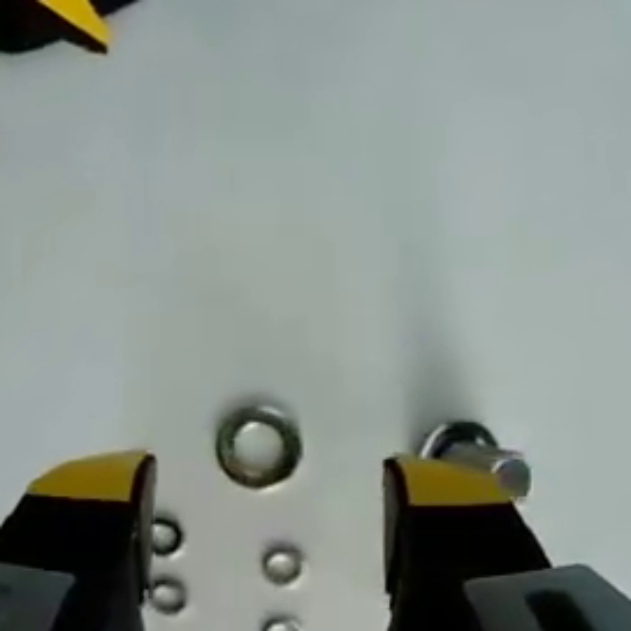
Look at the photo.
<question>Any idea how wide the large washer @ (258, 441) is? Tell me briefly.</question>
<answer>Width-wise, the large washer @ (258, 441) comes in at 0.034 m.</answer>
<question>As seen in the photo, which lies farther from the camera: the large washer @ (258, 441) or the large bolt @ (474, 453)? Use a full sentence.</question>
<answer>Between the large washer @ (258, 441) and the large bolt @ (474, 453), the more distant from the lens is the large washer.</answer>
